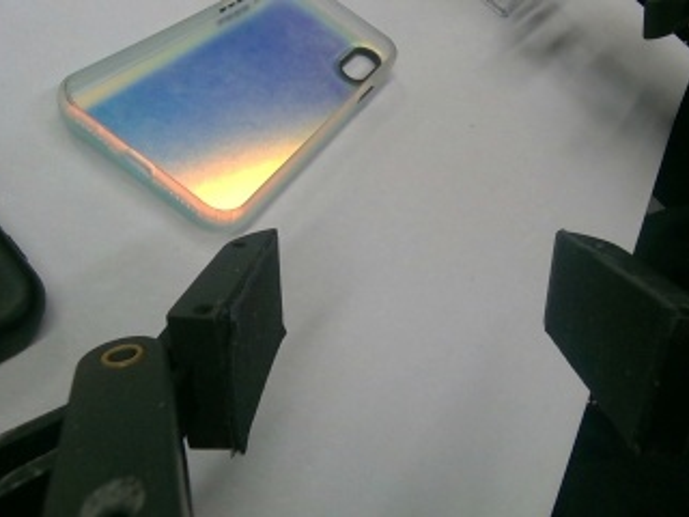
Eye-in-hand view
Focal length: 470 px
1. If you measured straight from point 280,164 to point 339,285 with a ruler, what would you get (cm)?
Somewhere around 5.5 cm.
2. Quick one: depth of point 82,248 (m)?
It's 0.146 m away.
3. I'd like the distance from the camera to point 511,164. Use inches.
I'd say 9.8 in.
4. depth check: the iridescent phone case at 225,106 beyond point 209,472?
yes
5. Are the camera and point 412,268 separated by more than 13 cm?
yes
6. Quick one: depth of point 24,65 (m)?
It's roughly 0.167 m from the lens.
